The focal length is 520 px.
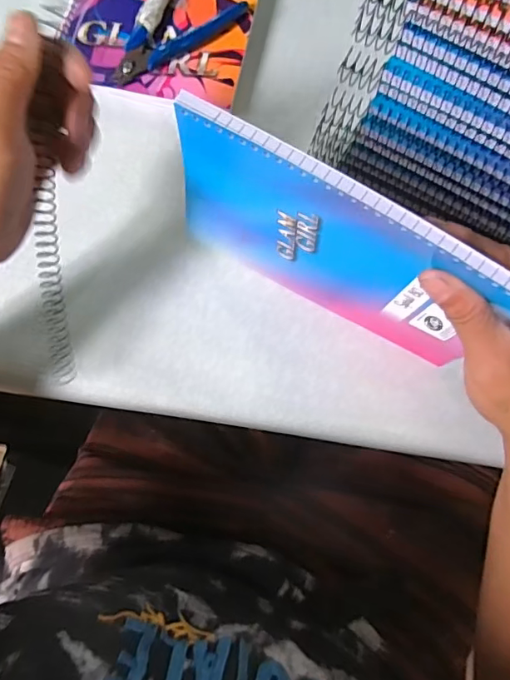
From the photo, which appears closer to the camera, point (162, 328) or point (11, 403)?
point (162, 328)

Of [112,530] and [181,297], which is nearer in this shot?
[181,297]

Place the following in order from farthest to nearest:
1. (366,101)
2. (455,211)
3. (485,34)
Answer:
(455,211) > (366,101) > (485,34)

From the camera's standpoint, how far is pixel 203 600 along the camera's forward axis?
315 mm

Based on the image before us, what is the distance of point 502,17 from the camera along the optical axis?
9.49 inches

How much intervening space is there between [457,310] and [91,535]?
322mm

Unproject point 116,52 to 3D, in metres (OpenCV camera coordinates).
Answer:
(-0.106, -0.220, 0.372)

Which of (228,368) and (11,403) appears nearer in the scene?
(228,368)

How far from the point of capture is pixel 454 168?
0.324 metres

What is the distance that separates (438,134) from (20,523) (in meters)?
0.425

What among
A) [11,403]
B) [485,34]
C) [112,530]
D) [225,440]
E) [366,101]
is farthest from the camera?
[11,403]

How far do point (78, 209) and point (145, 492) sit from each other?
0.235m

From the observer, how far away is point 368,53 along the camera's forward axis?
298 mm

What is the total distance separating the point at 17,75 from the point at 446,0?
0.673 ft

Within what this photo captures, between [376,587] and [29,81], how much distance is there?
417 millimetres

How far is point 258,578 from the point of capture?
1.252ft

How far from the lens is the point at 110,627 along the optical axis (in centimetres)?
26.0

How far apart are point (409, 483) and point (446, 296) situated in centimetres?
26.6

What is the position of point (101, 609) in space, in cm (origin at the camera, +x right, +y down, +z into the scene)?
(-8.0, 13.8, 26.9)

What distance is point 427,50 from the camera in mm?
280

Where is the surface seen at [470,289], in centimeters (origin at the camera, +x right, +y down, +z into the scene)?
(10.0, -2.5, 25.0)

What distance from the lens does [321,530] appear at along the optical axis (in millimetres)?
443

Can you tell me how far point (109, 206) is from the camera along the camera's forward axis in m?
0.369
